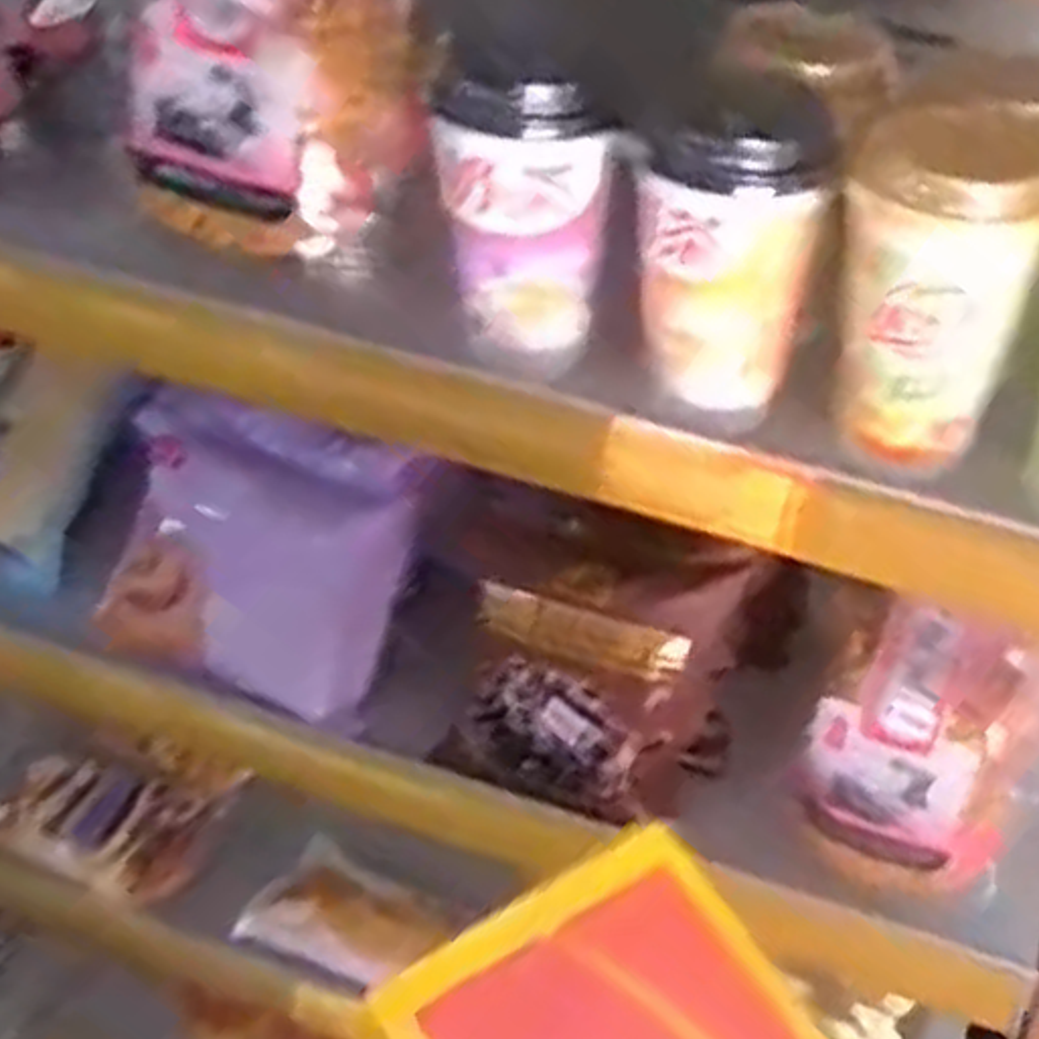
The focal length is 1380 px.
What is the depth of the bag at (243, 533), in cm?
83.7
